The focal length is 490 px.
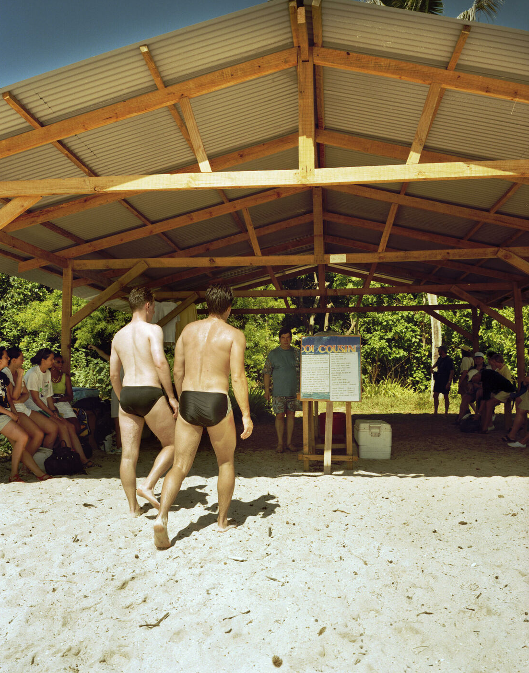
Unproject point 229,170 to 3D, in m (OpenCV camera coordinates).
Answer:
(-0.44, -2.12, 6.25)

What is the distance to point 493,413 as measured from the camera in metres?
8.32

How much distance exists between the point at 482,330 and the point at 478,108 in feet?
41.5

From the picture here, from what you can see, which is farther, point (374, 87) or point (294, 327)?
point (294, 327)

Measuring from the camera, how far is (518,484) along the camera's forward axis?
15.5 ft

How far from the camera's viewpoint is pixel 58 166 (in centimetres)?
499

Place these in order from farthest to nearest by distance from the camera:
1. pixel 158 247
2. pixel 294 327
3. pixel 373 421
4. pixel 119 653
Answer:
pixel 294 327
pixel 158 247
pixel 373 421
pixel 119 653

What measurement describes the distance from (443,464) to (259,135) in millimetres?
4381

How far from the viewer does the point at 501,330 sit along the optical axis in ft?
48.5

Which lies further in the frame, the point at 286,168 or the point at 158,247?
the point at 158,247

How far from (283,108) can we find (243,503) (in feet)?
12.9

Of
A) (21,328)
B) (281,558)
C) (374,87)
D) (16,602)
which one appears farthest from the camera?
(21,328)

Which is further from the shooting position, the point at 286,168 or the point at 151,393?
the point at 286,168

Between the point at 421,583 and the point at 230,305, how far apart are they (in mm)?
2158

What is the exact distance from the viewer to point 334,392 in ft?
17.9

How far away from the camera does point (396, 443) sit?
24.4 ft

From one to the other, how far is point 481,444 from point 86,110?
21.7ft

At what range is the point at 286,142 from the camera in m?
5.71

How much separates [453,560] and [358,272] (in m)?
9.41

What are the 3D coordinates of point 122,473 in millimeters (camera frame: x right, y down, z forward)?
(-1114, 1076, 3812)

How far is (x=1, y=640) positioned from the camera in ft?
7.74

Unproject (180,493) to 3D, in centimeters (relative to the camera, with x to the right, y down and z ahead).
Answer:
(-79, 147, 455)

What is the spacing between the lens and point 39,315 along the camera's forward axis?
15.1 metres
